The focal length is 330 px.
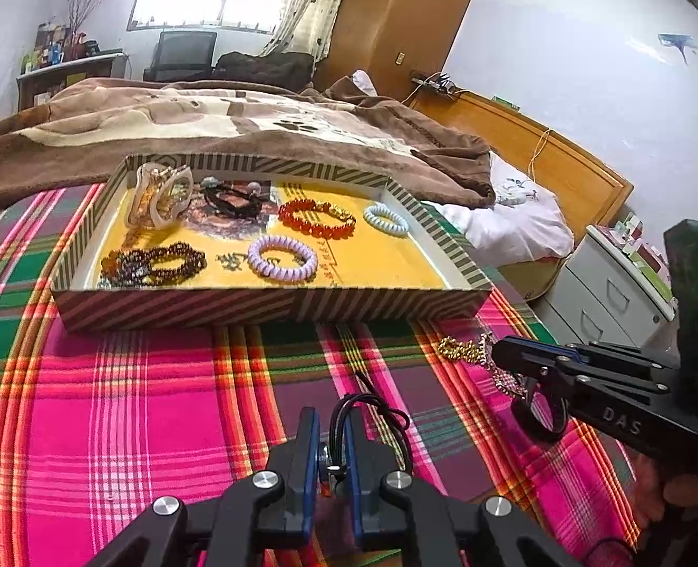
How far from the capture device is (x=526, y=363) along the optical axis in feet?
0.536

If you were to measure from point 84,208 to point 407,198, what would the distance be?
1.197ft

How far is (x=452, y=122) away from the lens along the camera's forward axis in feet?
5.622

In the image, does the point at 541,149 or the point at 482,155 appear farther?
the point at 541,149

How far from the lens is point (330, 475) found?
0.101 meters

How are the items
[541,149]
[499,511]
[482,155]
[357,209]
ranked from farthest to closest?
[541,149] > [482,155] > [357,209] > [499,511]

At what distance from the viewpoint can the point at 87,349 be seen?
0.458 feet

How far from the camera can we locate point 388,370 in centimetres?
20.4

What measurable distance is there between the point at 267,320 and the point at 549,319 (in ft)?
3.494

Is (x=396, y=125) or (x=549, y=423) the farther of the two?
(x=396, y=125)

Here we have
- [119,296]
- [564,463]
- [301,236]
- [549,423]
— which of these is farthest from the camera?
[301,236]

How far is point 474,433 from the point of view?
0.182 m

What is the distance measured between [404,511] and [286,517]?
0.030 metres

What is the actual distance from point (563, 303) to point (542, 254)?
0.654 ft

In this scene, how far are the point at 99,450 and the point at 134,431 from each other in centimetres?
2.2

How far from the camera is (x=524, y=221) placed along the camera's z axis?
0.879m

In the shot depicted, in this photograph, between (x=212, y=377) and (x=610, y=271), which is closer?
(x=212, y=377)

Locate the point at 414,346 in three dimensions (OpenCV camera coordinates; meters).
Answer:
(0.048, 0.045, 0.229)

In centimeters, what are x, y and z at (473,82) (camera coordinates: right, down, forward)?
(77.5, -128.6, 163.5)

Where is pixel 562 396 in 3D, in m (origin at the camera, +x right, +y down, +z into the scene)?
(0.109, 0.052, 0.130)

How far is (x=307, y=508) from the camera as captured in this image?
0.066m

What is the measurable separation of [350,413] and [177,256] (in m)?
0.183

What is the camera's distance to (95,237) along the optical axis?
197 millimetres
